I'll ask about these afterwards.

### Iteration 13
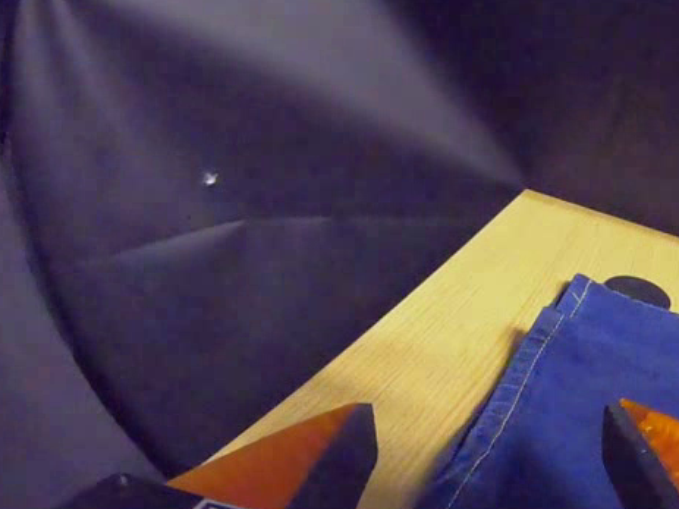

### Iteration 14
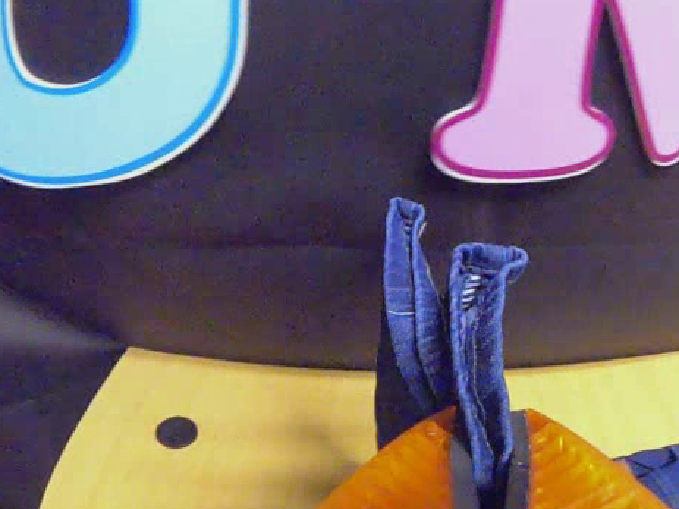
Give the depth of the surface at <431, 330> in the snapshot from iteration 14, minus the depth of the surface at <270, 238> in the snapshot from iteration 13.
-340mm.
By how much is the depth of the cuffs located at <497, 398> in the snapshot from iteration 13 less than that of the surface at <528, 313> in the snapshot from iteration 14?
157mm.
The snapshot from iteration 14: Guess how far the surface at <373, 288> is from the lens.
Approximately 371mm.
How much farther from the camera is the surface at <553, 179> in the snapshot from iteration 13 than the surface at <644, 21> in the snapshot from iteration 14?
214mm.
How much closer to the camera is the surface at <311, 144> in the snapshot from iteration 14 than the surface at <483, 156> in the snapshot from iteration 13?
146mm.
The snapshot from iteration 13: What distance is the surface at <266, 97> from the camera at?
Approximately 409mm.
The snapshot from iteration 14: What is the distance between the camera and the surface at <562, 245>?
Approximately 314mm.
